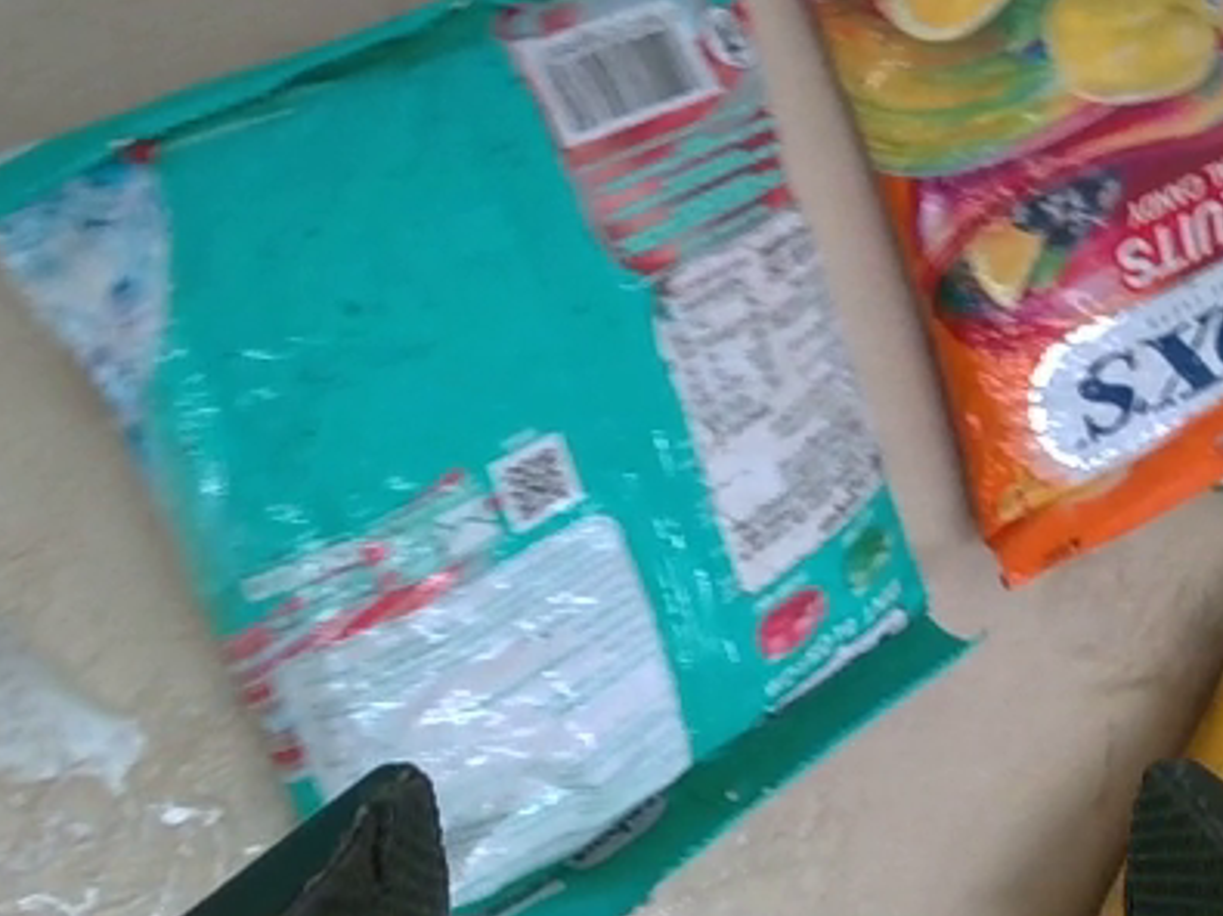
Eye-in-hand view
camera range to the teal packet ... 182 millimetres
the teal packet width ... 121 millimetres
